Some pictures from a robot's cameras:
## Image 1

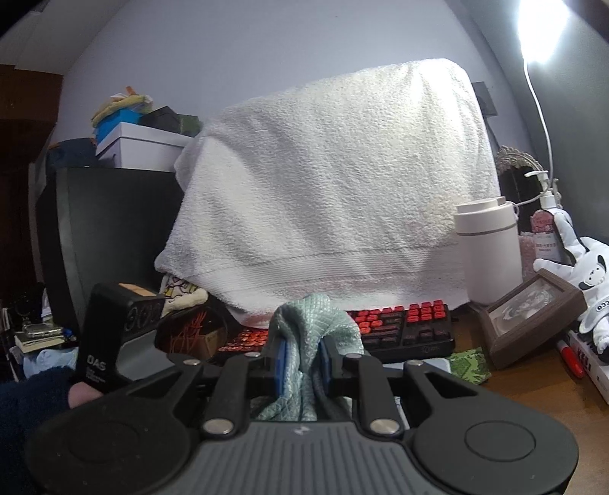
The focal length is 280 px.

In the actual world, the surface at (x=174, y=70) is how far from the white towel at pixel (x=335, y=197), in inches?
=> Approx. 31.8 inches.
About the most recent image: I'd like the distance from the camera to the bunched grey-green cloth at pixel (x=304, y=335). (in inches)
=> Approx. 4.9 inches.
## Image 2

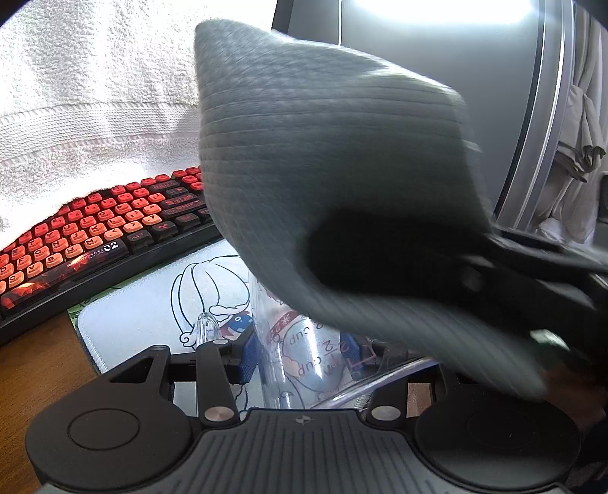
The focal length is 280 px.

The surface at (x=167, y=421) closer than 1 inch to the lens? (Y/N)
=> N.
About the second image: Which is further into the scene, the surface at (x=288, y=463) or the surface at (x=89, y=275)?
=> The surface at (x=89, y=275).
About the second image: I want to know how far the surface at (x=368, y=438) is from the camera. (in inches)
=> Approx. 2.1 inches.
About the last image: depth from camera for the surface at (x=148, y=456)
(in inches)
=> Approx. 1.6 inches.
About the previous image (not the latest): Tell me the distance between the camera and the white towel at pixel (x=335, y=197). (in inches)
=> Approx. 17.4 inches.
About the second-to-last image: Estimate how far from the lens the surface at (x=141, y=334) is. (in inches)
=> Approx. 7.5 inches.
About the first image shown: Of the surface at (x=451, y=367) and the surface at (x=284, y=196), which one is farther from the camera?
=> The surface at (x=284, y=196).
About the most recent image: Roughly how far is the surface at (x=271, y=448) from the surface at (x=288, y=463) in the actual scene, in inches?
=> Approx. 0.2 inches.
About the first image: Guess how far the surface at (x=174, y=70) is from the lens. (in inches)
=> Approx. 27.9 inches.
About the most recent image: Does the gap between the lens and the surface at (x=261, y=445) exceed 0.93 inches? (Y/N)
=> Y.
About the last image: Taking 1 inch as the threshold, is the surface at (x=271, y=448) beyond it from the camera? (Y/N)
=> Y.
